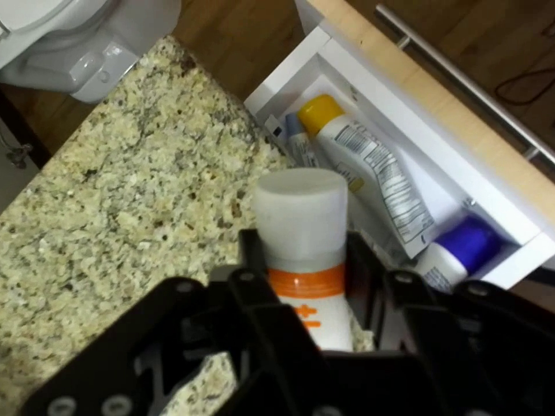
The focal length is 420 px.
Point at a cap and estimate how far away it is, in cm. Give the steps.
Position in the image: (321, 108)
Edges: (303, 124), (335, 100)
Span in the image = sqrt((335 - 303)^2 + (124 - 100)^2) = 40 px
True span ≈ 3.5 cm
Distance = focal length * true span / span in the image = 420 * 3.5 / 40 = 36.8 cm
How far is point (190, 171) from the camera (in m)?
0.31
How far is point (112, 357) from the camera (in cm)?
9.1
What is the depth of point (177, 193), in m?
0.32
